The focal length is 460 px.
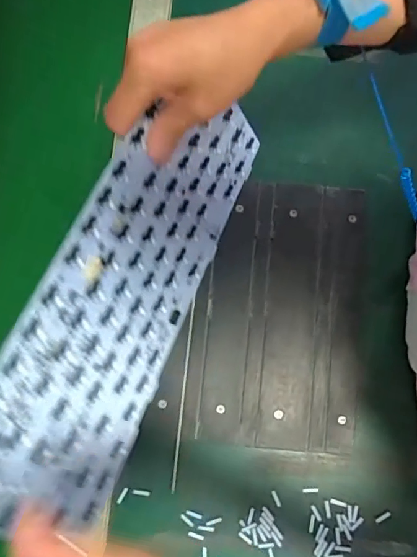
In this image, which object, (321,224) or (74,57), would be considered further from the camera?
(74,57)

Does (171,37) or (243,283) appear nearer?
(171,37)

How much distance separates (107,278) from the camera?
0.282 m

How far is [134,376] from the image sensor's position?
0.319m

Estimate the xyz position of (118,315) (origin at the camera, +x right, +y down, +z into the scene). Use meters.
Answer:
(-0.054, 0.022, 0.296)

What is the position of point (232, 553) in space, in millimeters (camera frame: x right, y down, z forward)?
(25, 246, 429)

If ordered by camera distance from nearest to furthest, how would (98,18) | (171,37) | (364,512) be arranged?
(171,37), (364,512), (98,18)

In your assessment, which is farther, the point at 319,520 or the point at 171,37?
the point at 319,520

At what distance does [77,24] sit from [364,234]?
49.3 centimetres

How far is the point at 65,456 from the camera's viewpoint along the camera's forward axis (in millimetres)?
283

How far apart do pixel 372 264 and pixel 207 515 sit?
27.7 cm

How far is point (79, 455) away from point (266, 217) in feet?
0.860

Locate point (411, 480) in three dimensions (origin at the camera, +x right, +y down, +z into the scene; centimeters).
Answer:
(19.1, 18.7, 42.3)

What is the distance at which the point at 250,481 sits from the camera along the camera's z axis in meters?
0.434

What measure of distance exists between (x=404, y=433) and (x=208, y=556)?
0.210 meters

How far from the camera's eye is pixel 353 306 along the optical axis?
0.428 meters

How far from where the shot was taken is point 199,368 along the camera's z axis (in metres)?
0.438

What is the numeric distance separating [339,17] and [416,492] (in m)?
0.404

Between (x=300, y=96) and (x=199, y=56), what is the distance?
0.255 metres

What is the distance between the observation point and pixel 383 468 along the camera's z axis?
1.394 feet

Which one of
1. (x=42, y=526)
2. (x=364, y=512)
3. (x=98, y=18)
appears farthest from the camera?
(x=98, y=18)

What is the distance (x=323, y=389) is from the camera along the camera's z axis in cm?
42.4

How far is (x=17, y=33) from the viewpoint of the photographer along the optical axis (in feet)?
2.087
